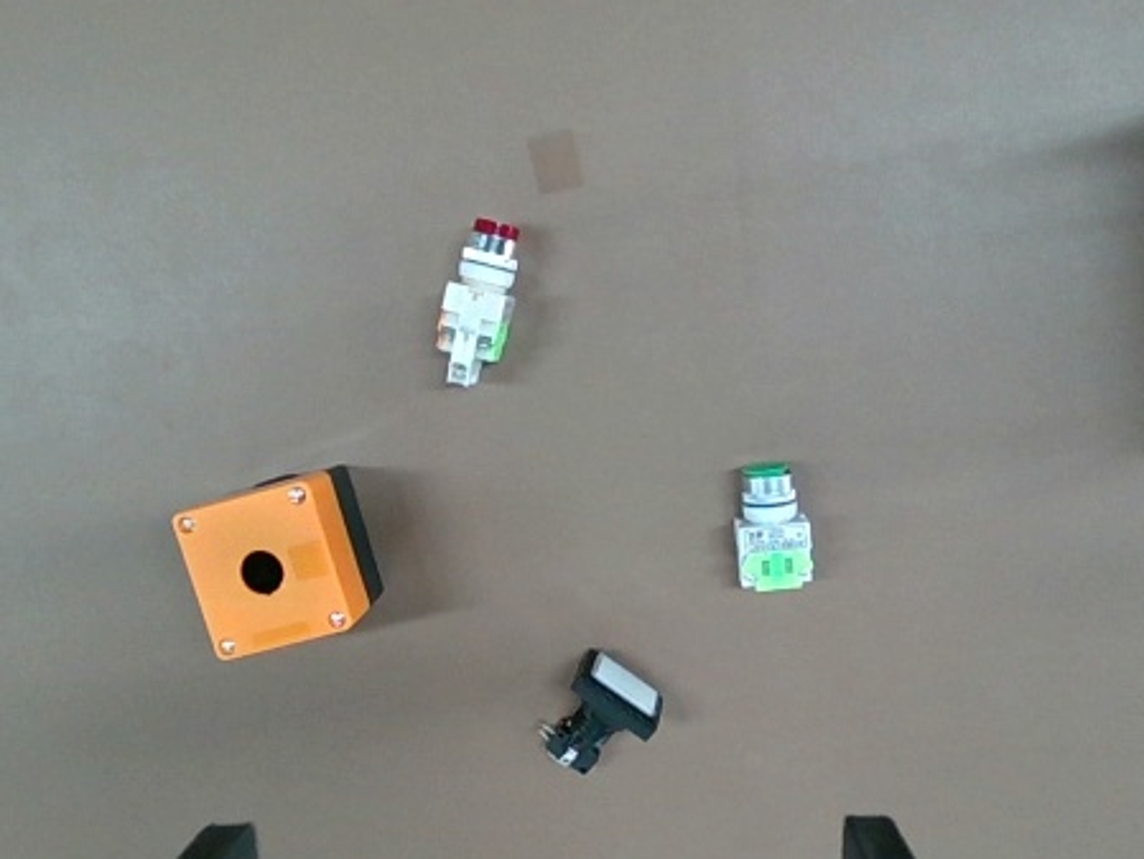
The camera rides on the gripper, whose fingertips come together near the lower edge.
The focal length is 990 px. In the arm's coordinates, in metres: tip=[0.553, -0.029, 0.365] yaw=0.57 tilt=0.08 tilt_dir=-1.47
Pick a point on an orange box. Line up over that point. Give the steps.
Orange box: at (281, 554)
Going straight down, the gripper lands at: (624, 477)
Gap right in the image ≈ -0.162 m
Gap up in the image ≈ -0.022 m
Image right, in the arm's axes = (cos(yaw), sin(yaw)) = (cos(0.57), sin(0.57)) = (0.842, 0.540)
Image up, in the arm's axes = (-sin(yaw), cos(yaw)) = (-0.540, 0.842)
Move = gap right × image right + gap up × image up = -0.162 × (0.842, 0.540) + (-0.022) × (-0.540, 0.842) = (-0.125, -0.106) m
Goal = tip + move = (0.553, -0.029) + (-0.125, -0.106) = (0.428, -0.135) m
Length of the move = √((-0.125)² + (-0.106)²) = 0.164 m
Lined up before moving (within 0.02 m)? 0.164 ≥ 0.02, so no
